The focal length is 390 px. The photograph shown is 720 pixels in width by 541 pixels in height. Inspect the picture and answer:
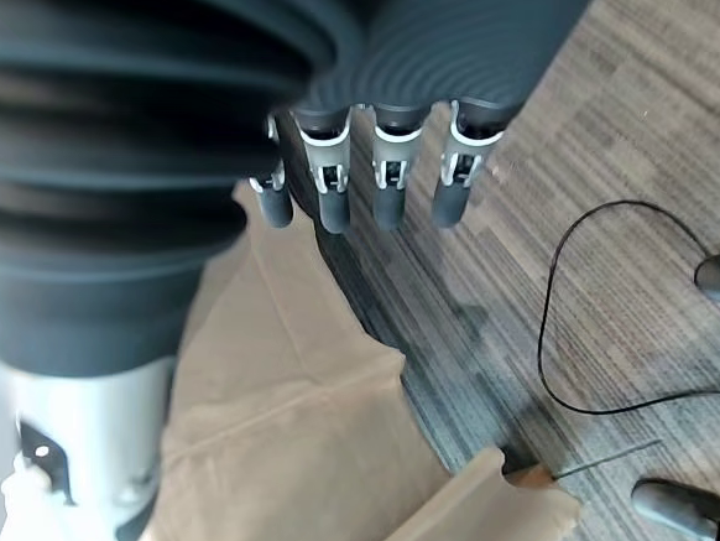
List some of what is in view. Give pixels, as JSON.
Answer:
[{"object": "beige skirt", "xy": [301, 442]}, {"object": "grey floor", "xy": [647, 135]}]

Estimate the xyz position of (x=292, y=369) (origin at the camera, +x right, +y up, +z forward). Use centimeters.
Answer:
(-8.6, -12.6, 48.5)

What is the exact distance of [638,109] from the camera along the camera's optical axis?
24.53 inches

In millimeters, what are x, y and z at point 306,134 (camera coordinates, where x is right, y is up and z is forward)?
(-18, 46, 133)

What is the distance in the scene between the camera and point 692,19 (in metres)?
0.59

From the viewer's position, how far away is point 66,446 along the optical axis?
7.3cm

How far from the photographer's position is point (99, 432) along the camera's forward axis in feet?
0.24

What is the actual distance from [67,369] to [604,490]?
0.78 meters

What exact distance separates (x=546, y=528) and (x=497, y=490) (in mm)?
82

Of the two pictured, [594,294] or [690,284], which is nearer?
[690,284]

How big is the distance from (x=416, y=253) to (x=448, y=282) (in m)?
0.10

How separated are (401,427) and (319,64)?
20.40 inches

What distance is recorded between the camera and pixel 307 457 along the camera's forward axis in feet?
1.43

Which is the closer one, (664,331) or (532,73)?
(532,73)

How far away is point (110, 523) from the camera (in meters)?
0.09

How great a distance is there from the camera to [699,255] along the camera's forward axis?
22.41 inches

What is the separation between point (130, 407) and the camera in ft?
0.24
